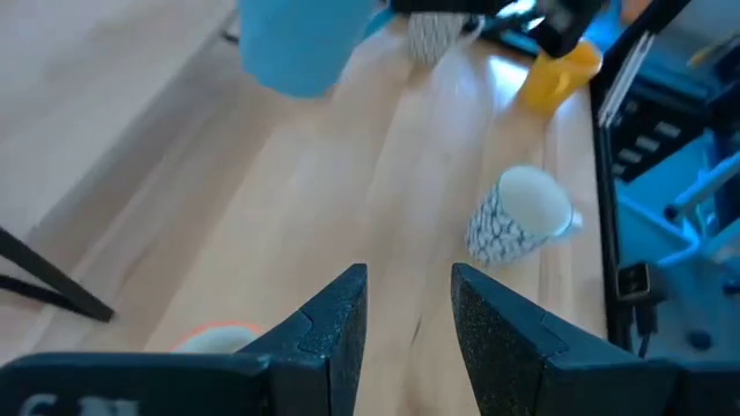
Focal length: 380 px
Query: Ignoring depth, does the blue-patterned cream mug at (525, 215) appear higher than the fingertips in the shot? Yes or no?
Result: yes
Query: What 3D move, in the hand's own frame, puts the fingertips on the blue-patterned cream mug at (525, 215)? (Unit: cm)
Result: 15.0 centimeters right, then 8.3 centimeters down, then 27.4 centimeters forward
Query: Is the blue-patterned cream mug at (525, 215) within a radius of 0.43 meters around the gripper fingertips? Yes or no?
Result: yes
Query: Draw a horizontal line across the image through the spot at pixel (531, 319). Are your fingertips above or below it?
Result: above
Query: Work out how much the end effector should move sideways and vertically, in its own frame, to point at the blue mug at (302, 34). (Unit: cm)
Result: 5.1 centimeters left, then 7.9 centimeters up
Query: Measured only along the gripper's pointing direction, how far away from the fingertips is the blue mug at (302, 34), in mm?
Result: approx. 139 millimeters
